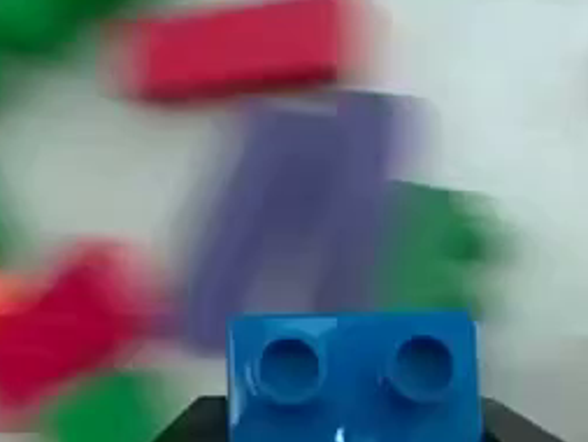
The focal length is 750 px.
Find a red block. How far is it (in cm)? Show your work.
Position in the image: (270, 45)
Endpoints: (231, 4), (245, 92)
Size in the image = sqrt((245 - 231)**2 + (92 - 4)**2) = 89 px
Actual size ~ 2.8 cm
Depth = focal length * actual size / size in the image = 750 * 2.8 / 89 = 23.6 cm
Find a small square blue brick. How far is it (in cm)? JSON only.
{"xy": [352, 385], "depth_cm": 8.8}
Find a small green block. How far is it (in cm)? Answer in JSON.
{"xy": [101, 419], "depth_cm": 21.7}
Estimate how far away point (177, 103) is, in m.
0.255
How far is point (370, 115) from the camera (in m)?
0.212
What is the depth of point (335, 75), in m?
0.222
